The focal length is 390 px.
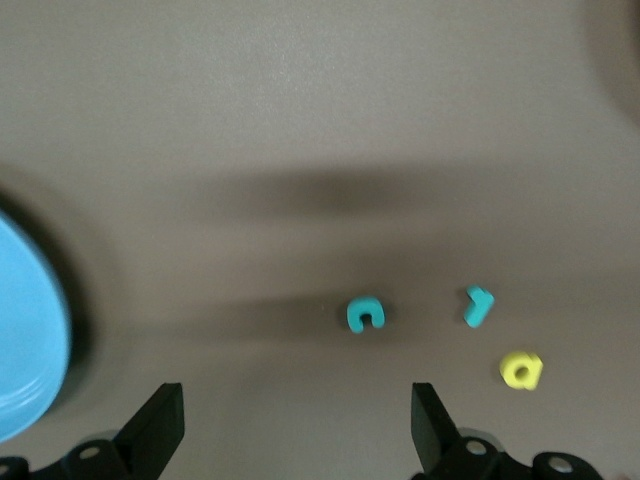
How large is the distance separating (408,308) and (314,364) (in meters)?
0.077

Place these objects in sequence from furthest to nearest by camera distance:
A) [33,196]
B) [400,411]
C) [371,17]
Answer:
[400,411] > [33,196] > [371,17]

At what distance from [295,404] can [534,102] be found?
10.01 inches

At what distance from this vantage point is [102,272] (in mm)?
254

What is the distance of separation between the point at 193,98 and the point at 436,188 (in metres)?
0.154

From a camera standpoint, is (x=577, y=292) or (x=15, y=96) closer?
(x=15, y=96)

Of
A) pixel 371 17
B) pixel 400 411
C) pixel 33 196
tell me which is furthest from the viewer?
pixel 400 411

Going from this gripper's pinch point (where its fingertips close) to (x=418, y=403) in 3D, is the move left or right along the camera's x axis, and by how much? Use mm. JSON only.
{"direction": "right", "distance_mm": 44}

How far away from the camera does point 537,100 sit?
0.225 metres

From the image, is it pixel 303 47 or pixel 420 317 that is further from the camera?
pixel 420 317

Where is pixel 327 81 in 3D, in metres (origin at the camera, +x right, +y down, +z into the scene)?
(0.003, -0.093, 0.222)

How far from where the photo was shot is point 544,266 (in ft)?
0.834

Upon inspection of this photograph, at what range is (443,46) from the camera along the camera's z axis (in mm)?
216

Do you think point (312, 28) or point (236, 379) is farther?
point (236, 379)

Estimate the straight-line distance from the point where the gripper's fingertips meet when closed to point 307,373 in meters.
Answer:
0.116

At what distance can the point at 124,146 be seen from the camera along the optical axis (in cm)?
23.1

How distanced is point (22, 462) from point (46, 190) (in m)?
0.191

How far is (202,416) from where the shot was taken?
0.287m

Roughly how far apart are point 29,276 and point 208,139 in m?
0.147

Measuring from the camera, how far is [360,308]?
256 mm

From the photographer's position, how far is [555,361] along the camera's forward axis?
0.275 metres

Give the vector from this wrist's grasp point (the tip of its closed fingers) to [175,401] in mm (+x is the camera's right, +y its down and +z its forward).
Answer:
(-44, -4, -21)

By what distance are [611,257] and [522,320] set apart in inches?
2.73

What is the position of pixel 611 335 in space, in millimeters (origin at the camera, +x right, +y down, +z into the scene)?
(202, 64, 269)

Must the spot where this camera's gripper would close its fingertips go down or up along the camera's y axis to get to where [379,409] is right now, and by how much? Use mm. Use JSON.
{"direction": "down", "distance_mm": 60}

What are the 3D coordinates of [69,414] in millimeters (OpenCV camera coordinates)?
(-188, 126, 285)

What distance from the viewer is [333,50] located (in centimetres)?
21.7
